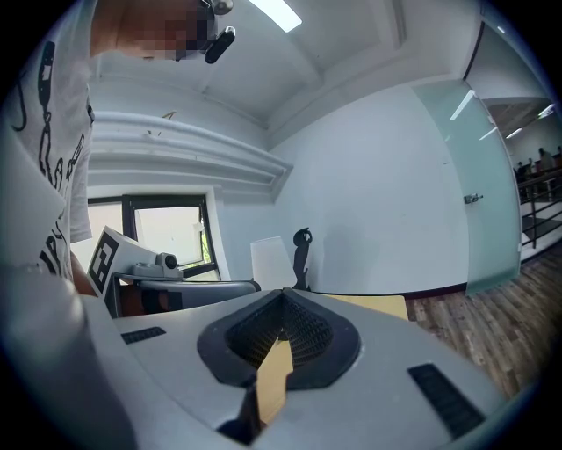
Query: What's the depth of point (292, 111) in this frame?
Result: Around 1.85 meters.
Query: What's the depth of point (310, 149) in this frame?
Result: Around 1.72 meters.
Query: What's the depth of point (169, 161) in this frame?
Result: Around 1.04 meters.
Query: What's the depth of point (161, 248) in this frame?
Result: Around 1.23 meters.
Query: What's the depth of point (240, 125) in this frame?
Result: Around 1.88 meters.
Query: What's the depth of point (223, 206) in this frame?
Result: Around 1.50 meters.
